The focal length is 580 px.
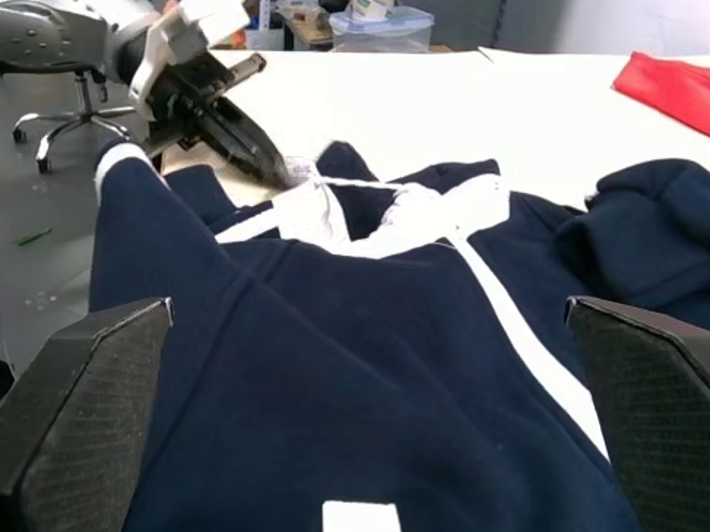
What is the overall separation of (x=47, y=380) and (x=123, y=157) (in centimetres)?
19.9

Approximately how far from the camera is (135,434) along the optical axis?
8.4 centimetres

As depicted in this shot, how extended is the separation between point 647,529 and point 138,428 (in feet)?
0.244

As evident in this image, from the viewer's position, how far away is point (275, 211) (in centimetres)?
32.2

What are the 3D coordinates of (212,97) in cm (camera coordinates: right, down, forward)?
(-9.5, -11.2, 37.9)

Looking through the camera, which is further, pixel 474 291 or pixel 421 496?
pixel 474 291

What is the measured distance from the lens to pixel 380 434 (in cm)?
21.0

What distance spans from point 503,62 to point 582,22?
1.607 feet

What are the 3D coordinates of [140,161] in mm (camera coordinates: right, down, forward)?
(-93, -45, 246)

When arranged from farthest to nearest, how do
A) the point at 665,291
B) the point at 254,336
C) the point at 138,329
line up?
1. the point at 665,291
2. the point at 254,336
3. the point at 138,329

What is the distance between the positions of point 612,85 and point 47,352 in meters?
0.739

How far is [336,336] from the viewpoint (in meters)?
0.250

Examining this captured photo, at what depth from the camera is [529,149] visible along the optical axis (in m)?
0.528

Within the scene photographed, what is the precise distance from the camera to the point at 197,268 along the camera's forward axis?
0.232 m

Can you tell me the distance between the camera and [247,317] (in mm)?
237

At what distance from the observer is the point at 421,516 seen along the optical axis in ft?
0.613

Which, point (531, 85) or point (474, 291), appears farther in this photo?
point (531, 85)

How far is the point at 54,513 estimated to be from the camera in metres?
0.059

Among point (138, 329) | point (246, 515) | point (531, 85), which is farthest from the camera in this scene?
point (531, 85)

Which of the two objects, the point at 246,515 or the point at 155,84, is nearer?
the point at 246,515

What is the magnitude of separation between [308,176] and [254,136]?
4.5cm

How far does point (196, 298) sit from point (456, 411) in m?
0.110

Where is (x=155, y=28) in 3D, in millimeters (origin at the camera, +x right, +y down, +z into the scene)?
(-115, -137, 327)
